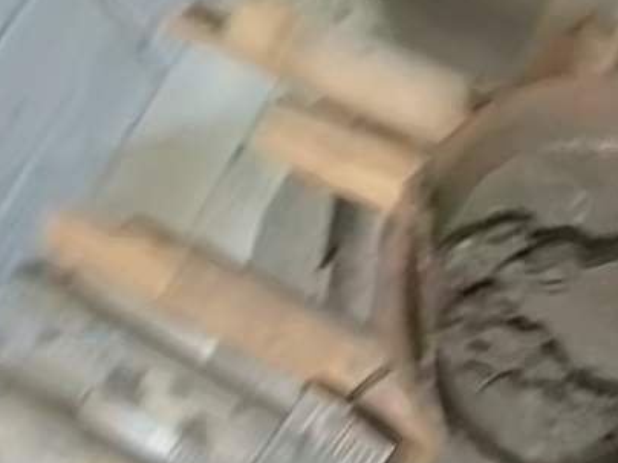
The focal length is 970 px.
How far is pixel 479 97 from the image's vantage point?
740 mm

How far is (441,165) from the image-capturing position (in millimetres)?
532

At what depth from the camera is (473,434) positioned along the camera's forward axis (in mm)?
494

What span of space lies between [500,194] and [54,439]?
371mm

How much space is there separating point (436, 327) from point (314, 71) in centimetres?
28.8

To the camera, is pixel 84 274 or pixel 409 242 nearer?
pixel 409 242

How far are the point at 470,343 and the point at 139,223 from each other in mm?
326

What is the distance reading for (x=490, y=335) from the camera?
0.524 m

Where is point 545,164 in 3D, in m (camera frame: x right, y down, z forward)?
(0.145, -0.042, 0.587)

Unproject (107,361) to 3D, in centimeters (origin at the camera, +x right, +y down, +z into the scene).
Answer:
(-14.0, 9.3, 71.0)

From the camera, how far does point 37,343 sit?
0.735 m

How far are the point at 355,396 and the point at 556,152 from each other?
225 mm

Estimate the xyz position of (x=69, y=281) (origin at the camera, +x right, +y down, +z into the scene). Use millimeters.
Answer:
(-172, 39, 742)

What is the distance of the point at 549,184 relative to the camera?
1.925 feet

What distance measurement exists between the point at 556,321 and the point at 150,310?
1.109ft

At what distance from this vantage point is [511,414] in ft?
1.629

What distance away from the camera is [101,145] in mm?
924

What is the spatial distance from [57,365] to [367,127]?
0.294m

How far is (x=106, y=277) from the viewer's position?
0.746m
